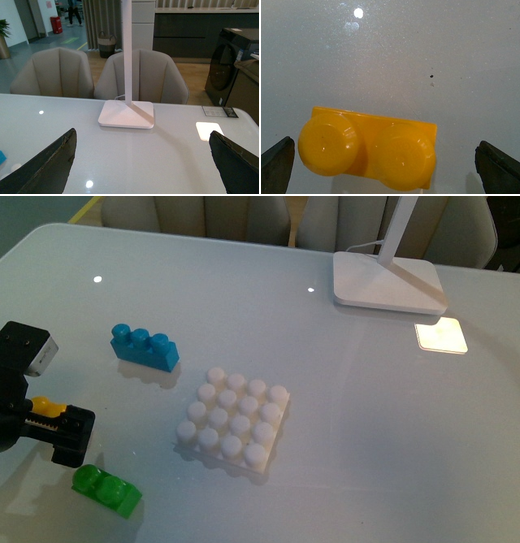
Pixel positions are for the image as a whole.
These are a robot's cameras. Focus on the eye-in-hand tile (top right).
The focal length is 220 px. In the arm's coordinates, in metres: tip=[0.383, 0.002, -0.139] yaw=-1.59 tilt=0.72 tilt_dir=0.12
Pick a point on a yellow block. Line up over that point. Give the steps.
Yellow block: pixel (367, 149)
Spot straight below the gripper: (383, 145)
Gap right in the picture ≈ -0.007 m
Gap up in the picture ≈ -0.001 m
Picture right, in the arm's axes = (cos(yaw), sin(yaw)) = (cos(-1.59), sin(-1.59)) = (-0.019, -1.000)
Picture up, in the arm's axes = (-sin(yaw), cos(yaw)) = (1.000, -0.019)
Move = gap right × picture right + gap up × picture up = -0.007 × (-0.019, -1.000) + (-0.001) × (1.000, -0.019) = (-0.001, 0.007) m
New position = tip + move = (0.383, 0.002) + (-0.001, 0.007) = (0.382, 0.009) m
Distance to move = √((-0.001)² + 0.007²) = 0.007 m
Lined up already (within 0.02 m)? 0.007 < 0.02, so yes
